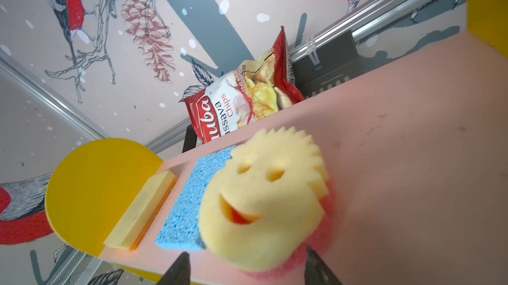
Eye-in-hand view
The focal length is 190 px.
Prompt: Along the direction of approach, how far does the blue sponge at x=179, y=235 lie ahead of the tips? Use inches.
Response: Something like 2.8 inches.

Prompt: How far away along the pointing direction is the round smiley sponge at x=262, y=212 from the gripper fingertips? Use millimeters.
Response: Roughly 24 millimeters.

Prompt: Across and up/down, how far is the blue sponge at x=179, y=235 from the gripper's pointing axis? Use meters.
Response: The gripper should go 0.070 meters to the left and 0.067 meters down.

